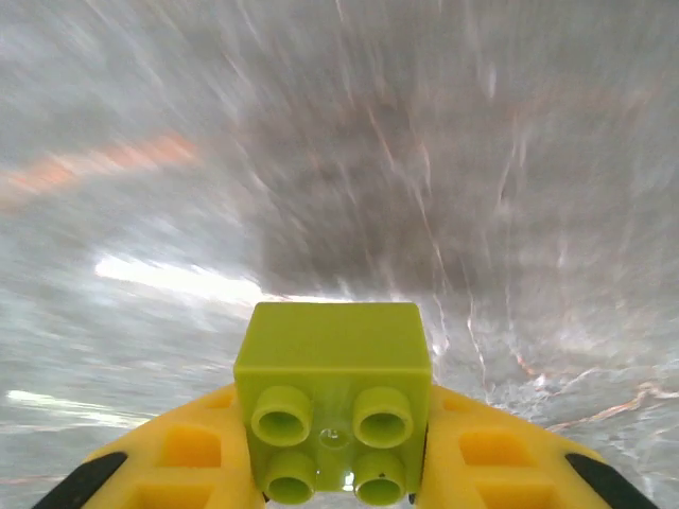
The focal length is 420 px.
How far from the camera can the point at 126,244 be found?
4.53 inches

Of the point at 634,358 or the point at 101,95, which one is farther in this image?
the point at 634,358

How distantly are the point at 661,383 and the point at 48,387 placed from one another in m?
0.20

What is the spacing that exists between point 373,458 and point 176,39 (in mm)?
99

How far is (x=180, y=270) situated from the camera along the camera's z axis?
11.8 centimetres

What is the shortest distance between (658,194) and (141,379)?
0.523 feet

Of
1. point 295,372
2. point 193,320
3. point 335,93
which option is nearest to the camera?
point 295,372

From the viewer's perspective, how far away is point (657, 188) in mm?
108

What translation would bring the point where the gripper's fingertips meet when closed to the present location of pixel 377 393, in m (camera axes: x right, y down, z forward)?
(0.005, -0.012, -0.027)

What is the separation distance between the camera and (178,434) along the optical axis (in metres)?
0.07

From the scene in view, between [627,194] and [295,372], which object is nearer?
[295,372]

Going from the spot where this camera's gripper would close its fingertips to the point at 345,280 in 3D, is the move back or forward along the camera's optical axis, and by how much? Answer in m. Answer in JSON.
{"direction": "forward", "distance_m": 0.025}

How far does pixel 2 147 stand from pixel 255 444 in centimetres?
10.2

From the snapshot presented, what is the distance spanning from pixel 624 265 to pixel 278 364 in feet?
0.34

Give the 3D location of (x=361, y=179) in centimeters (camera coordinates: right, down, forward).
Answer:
(0.5, -1.9, 10.8)

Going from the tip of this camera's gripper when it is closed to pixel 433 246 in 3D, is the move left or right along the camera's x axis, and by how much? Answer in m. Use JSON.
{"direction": "right", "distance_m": 0.024}

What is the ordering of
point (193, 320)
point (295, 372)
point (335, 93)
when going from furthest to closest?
point (193, 320) → point (335, 93) → point (295, 372)

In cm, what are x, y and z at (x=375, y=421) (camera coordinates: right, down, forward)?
(0.5, 2.8, 6.7)

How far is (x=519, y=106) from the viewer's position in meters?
0.10

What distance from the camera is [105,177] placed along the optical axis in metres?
0.11

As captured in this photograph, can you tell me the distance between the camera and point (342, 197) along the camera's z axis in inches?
4.32

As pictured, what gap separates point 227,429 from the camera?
0.230ft

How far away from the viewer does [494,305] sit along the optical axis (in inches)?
4.75

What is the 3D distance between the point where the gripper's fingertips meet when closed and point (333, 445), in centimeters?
2.2

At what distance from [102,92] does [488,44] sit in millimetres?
94

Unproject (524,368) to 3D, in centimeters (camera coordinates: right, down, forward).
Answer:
(5.6, 3.7, 12.8)

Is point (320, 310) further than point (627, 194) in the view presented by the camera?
No
